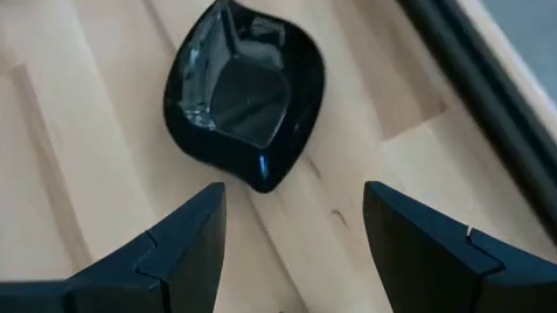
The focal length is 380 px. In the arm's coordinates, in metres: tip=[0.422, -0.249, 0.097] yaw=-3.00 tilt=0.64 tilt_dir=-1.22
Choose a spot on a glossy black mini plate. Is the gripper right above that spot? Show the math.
Glossy black mini plate: pixel (244, 83)
Spot straight below the gripper: (315, 219)
Error right in the picture: about -0.039 m
Error up in the picture: about 0.078 m
Picture right, in the arm's axes = (cos(yaw), sin(yaw)) = (cos(-3.00), sin(-3.00)) = (-0.990, -0.141)
Picture up, in the arm's axes = (-sin(yaw), cos(yaw)) = (0.141, -0.990)
Move = error right * picture right + error up * picture up = -0.039 * (-0.990, -0.141) + 0.078 * (0.141, -0.990) = (0.050, -0.072) m
Goal = tip + move = (0.422, -0.249) + (0.050, -0.072) = (0.472, -0.321) m
Distance to move = sqrt(0.050^2 + (-0.072)^2) = 0.088 m
Lined up (within 0.02 m)? 0.088 >= 0.02, so no
